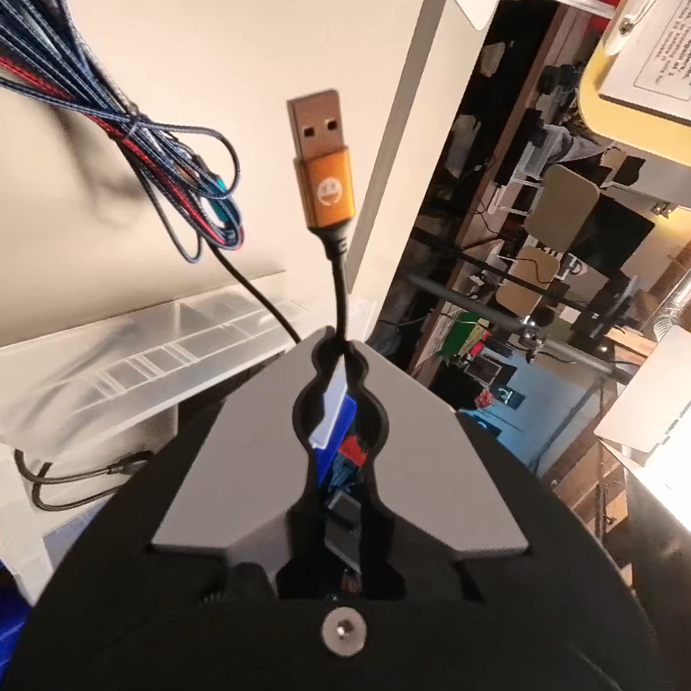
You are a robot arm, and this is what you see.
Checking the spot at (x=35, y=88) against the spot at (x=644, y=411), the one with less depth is the spot at (x=35, y=88).
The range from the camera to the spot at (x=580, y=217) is 1575 millimetres.
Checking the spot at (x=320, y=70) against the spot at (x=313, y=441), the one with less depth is the spot at (x=320, y=70).
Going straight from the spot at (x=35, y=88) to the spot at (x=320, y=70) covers 211 millimetres.
